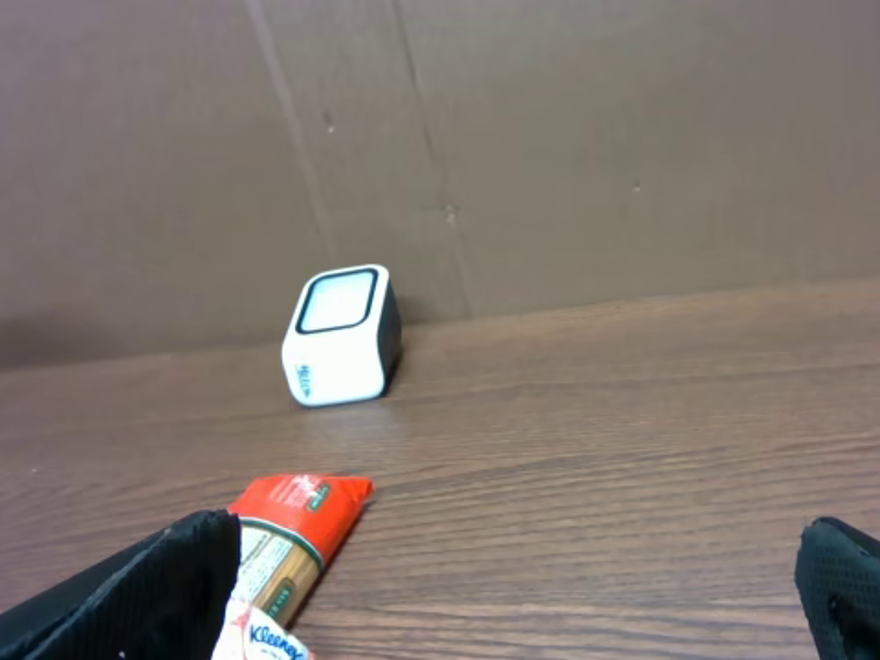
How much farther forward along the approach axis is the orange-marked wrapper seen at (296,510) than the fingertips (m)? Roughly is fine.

Approximately 0.21 metres

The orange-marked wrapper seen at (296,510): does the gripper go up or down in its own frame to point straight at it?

Down

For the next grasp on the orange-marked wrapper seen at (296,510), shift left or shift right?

Left

